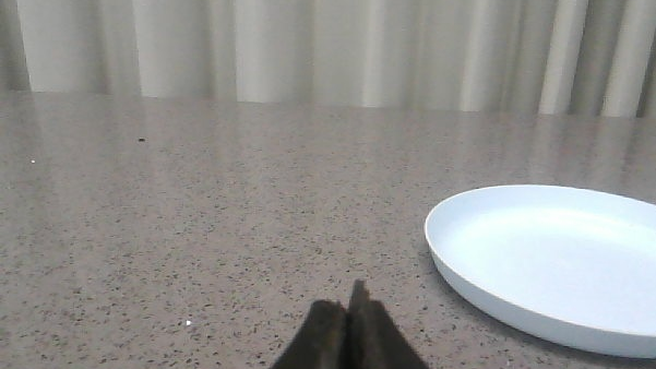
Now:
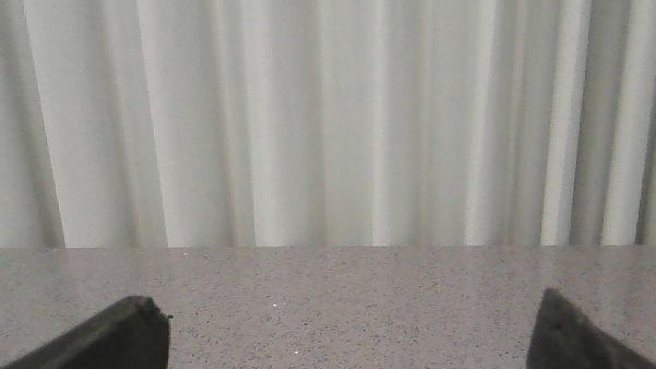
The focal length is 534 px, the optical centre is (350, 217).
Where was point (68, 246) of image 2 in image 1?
[33, 90]
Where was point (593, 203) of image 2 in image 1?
[597, 72]
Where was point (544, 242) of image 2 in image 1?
[542, 111]
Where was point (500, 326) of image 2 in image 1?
[495, 162]
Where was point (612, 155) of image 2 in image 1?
[623, 17]
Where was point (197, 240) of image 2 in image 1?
[173, 91]
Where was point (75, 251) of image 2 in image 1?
[41, 94]
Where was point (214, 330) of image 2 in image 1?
[189, 151]
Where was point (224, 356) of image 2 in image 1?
[198, 168]
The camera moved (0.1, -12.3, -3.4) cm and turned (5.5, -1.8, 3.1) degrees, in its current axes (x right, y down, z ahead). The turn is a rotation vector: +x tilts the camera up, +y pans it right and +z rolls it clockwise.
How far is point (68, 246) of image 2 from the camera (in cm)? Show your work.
Same point in image 1: (33, 90)
Lens distortion: small
Without the rotation = (33, 90) rotated by (-5.5, 1.8, -3.1) degrees = (55, 161)
Shift in y = 161 − 246 = -85 px
Pixels from centre = 161 − 217 = -56 px
Depth = (focal length × move down − pixels from centre × move ahead) / shift = (534 × (-12.3) − (-56) × (-3.4)) / (-85) = (-6568.2 − 190.4) / (-85) = -6758.6 / (-85) = 79.5 cm
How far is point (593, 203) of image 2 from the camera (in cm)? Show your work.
Same point in image 1: (597, 72)
Lens distortion: small
Without the rotation = (597, 72) rotated by (-5.5, 1.8, -3.1) degrees = (605, 111)
Shift in y = 111 − 203 = -92 px
Pixels from centre = 111 − 217 = -106 px
Depth = (focal length × move down − pixels from centre × move ahead) / shift = (534 × (-12.3) − (-106) × (-3.4)) / (-92) = (-6568.2 − 360.4) / (-92) = -6928.6 / (-92) = 75.3 cm
